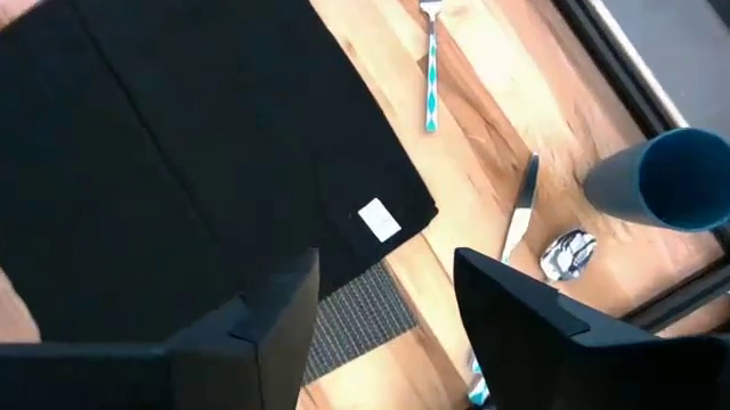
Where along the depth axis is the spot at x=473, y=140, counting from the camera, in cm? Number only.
38.7

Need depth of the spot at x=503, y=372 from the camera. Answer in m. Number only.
0.080

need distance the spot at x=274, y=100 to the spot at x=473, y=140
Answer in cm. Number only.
21.7

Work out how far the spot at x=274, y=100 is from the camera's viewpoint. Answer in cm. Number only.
40.2

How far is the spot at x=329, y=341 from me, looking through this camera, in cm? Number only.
39.3

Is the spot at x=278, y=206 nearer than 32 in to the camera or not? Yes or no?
Yes.

